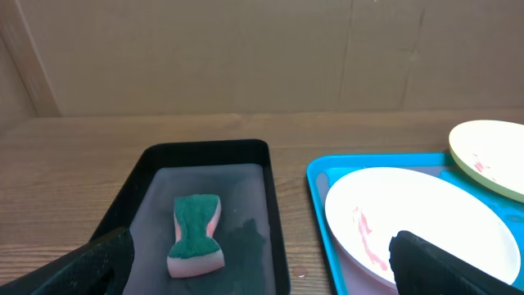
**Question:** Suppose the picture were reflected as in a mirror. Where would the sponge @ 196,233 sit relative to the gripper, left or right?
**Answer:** right

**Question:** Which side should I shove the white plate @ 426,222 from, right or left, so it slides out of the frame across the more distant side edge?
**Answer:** right

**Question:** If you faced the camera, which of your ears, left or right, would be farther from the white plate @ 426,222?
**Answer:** right

